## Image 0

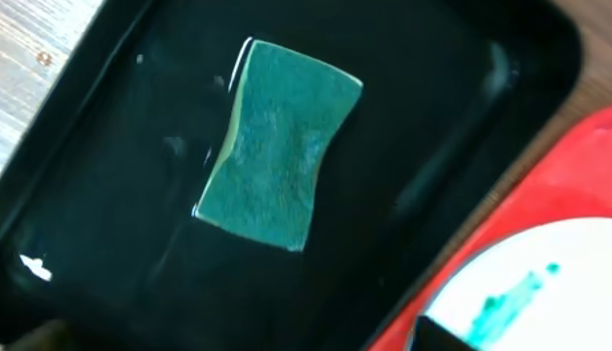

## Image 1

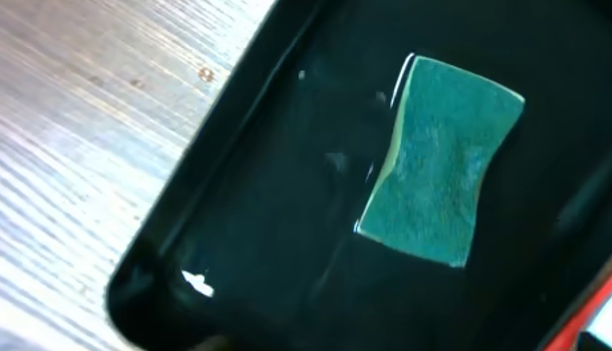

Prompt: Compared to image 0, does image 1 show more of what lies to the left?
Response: yes

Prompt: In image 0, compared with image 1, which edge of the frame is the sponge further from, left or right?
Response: right

